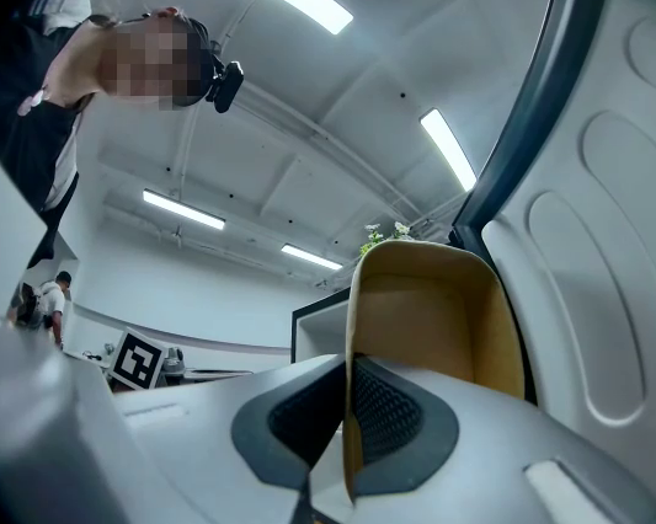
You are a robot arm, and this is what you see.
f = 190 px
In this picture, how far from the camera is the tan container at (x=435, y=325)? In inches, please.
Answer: Close to 5.1 inches.
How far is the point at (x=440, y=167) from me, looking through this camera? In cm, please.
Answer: Estimated at 245.9 centimetres.
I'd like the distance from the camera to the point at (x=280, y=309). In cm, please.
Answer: Depth: 402.9 centimetres.
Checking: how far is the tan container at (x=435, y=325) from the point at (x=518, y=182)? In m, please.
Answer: About 0.129 metres.
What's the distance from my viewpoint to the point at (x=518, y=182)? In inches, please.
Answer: Roughly 3.5 inches from the viewpoint.
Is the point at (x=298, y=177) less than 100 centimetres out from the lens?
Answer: No.
